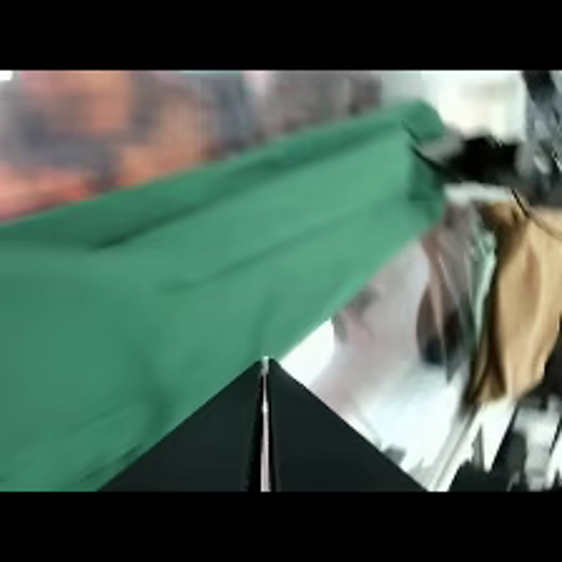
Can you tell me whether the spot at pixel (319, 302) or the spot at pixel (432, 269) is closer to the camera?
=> spot at pixel (319, 302)
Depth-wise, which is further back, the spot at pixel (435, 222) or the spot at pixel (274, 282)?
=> spot at pixel (435, 222)
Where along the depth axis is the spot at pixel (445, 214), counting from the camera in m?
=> 0.754
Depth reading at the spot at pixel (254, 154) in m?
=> 0.418
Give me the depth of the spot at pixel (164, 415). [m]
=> 0.369
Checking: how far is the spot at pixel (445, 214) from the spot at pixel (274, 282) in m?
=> 0.388
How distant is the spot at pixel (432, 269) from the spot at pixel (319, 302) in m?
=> 0.279
